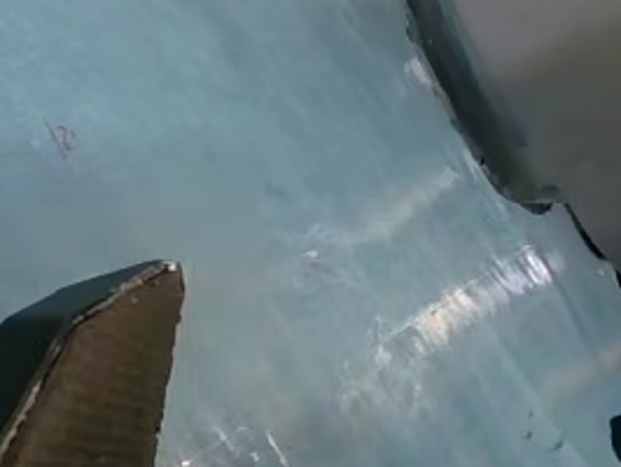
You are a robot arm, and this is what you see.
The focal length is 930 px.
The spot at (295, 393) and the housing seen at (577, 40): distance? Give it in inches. 7.1
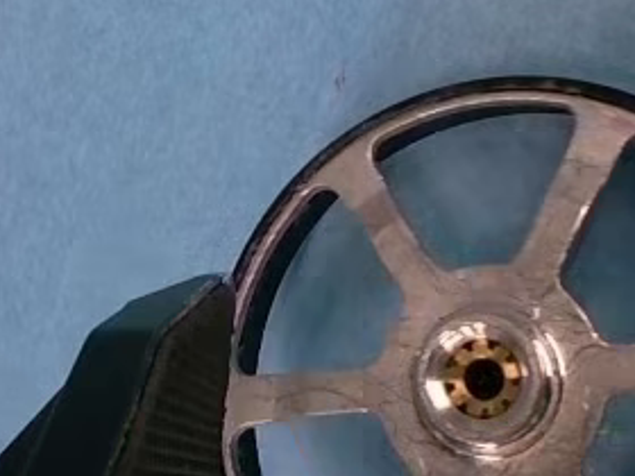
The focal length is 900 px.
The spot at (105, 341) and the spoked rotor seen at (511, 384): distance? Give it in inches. 1.9
